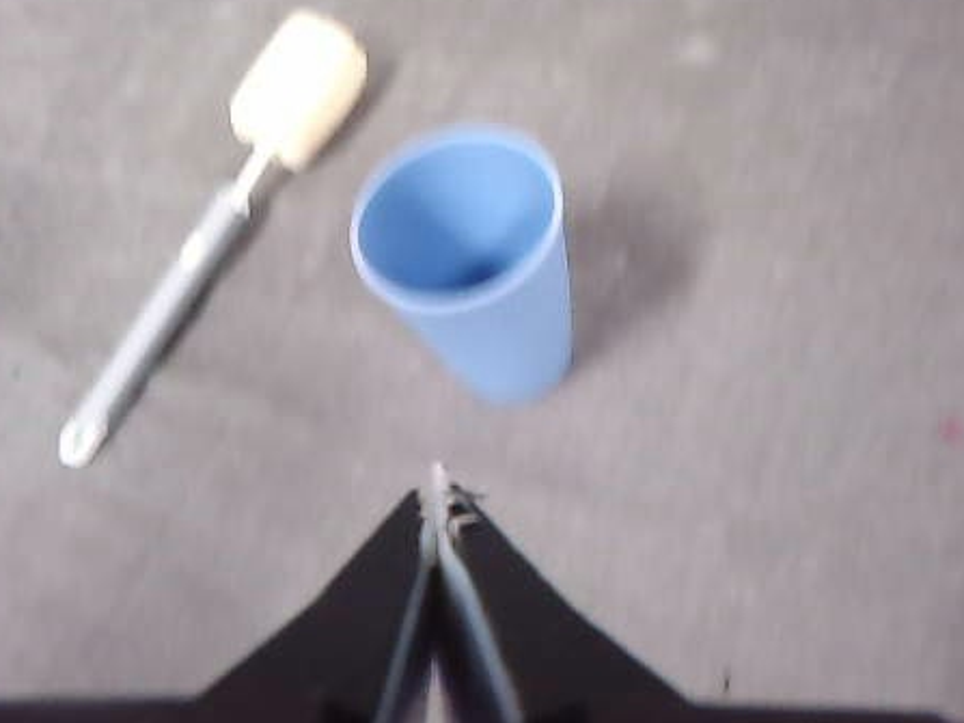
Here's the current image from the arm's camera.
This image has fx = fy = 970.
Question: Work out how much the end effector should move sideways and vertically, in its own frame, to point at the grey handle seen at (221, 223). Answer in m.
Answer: Left: 0.115m, down: 0.064m.

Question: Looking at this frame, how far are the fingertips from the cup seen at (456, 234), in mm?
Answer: About 296mm.

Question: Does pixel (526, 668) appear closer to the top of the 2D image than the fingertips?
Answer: No.

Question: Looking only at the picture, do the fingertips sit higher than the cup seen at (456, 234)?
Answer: No.

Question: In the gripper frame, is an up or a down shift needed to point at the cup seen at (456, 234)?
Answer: Down.

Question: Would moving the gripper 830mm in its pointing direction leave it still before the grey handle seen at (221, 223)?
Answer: No.

